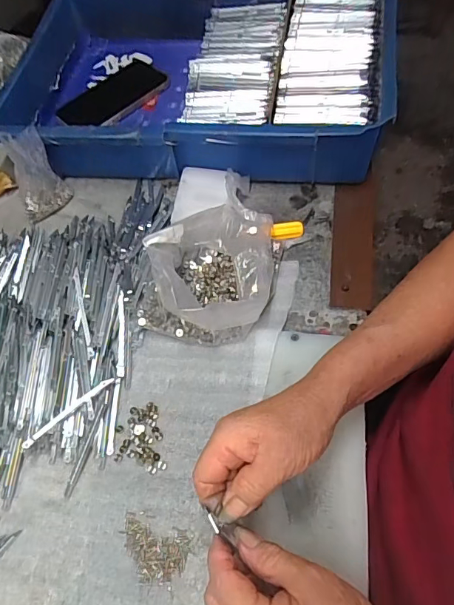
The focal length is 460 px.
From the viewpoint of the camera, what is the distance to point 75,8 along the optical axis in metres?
0.639

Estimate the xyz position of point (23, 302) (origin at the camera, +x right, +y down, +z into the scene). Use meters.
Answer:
(-0.192, 0.005, 0.426)

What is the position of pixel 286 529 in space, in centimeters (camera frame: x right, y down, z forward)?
(4.3, 16.9, 32.1)

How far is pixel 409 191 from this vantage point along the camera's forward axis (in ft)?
4.230

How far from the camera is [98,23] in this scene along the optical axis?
25.82 inches

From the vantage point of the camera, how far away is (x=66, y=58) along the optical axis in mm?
635

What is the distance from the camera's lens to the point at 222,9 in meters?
0.610

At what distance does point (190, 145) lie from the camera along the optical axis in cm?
47.6

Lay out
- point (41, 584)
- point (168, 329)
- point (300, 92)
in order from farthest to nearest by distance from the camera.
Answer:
point (300, 92) → point (168, 329) → point (41, 584)

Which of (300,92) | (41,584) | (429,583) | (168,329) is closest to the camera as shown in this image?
(429,583)

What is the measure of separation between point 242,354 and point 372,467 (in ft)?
0.473

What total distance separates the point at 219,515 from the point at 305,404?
3.51 inches

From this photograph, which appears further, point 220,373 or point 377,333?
point 220,373

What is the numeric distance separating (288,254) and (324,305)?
6.9 centimetres

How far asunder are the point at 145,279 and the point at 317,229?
0.595 feet

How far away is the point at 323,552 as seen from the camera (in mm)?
310

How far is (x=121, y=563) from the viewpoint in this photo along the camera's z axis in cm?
32.3

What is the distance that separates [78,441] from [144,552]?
107 mm

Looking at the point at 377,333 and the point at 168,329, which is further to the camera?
the point at 168,329

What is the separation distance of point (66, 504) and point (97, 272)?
0.214 metres

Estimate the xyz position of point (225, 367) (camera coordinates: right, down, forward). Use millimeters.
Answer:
(-2, 63, 401)

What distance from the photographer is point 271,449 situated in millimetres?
273

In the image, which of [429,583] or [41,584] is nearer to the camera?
[429,583]
